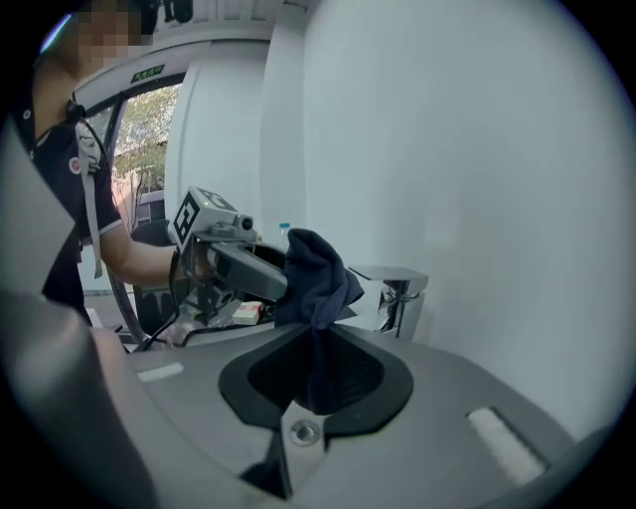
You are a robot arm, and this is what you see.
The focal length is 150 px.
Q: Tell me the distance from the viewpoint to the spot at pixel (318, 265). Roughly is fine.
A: 5 inches
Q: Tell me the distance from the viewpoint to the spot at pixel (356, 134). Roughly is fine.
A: 12 inches
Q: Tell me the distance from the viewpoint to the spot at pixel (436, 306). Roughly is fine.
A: 7 inches
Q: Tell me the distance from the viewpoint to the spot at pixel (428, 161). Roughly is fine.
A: 7 inches
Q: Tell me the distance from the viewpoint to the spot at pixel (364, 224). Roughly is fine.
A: 13 inches
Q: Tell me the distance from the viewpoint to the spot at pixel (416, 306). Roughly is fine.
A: 6 inches
